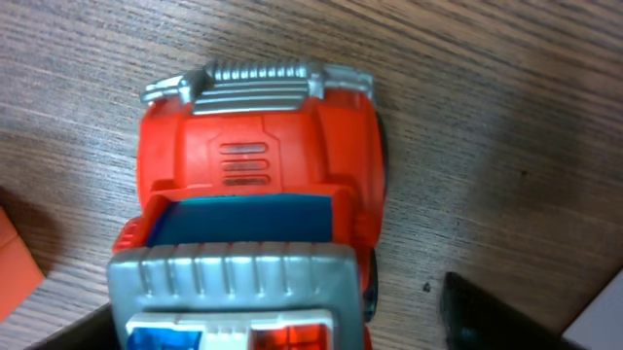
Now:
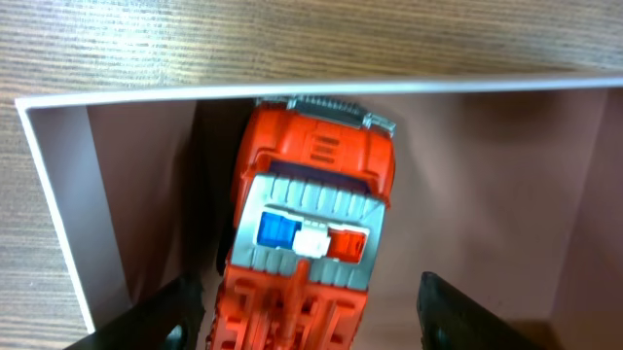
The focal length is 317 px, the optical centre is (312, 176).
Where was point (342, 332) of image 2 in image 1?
out of view
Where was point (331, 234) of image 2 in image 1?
moved
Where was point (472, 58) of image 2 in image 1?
out of view
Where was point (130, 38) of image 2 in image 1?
out of view
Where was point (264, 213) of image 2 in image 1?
moved
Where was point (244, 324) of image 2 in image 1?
out of view
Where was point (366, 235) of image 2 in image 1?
moved
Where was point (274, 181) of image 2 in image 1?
moved
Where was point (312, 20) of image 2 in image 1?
out of view
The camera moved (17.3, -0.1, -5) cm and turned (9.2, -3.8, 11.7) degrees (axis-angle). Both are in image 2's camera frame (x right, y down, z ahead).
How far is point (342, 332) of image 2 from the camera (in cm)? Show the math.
Same point in image 1: out of view, so can't triangulate
Depth: about 9.0 cm
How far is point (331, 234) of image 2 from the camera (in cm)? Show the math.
Same point in image 1: it moved, so can't triangulate
Depth: about 8.3 cm
